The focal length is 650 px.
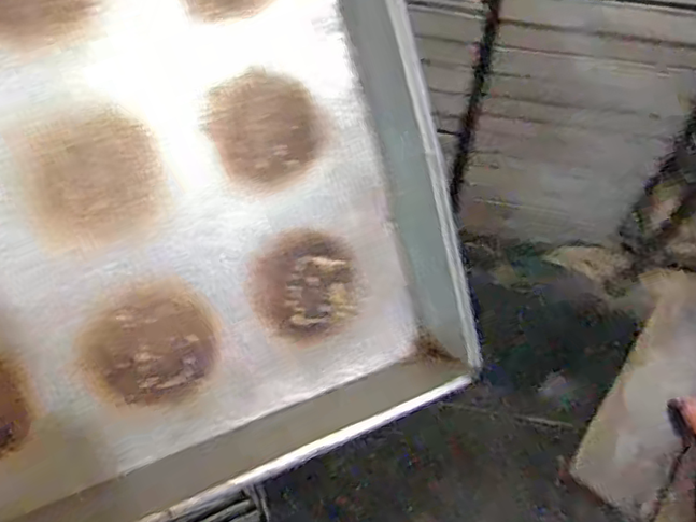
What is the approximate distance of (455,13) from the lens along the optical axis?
1.255 metres

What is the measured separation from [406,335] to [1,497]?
29.2 cm

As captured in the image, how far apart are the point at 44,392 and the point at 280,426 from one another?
0.692ft

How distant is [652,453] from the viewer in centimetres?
52.2

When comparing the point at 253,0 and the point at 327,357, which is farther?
the point at 327,357

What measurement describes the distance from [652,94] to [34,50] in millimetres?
1138

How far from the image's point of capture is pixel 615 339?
0.546 metres

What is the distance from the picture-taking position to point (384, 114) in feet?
1.583

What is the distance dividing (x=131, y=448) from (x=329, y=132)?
0.256 m

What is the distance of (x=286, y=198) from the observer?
18.24 inches

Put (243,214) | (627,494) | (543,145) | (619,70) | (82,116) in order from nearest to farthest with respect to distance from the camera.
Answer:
1. (82,116)
2. (243,214)
3. (627,494)
4. (619,70)
5. (543,145)

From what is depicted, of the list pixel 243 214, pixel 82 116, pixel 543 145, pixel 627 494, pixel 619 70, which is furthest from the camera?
pixel 543 145

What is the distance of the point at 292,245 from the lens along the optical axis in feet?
1.539

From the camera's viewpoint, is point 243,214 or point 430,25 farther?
point 430,25

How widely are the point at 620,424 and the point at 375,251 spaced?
25.2 centimetres

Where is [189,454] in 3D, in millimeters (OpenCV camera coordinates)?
(-131, 161, 539)

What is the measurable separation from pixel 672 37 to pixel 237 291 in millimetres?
1039

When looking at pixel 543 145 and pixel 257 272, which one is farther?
pixel 543 145

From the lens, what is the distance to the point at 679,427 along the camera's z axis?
1.718 ft

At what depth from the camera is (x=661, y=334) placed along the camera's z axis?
0.542 metres

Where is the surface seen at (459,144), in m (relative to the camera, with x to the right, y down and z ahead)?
(0.254, -0.263, 1.479)

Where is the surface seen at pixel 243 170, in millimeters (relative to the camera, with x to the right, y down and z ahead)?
(-72, -62, 451)

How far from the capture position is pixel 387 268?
494mm
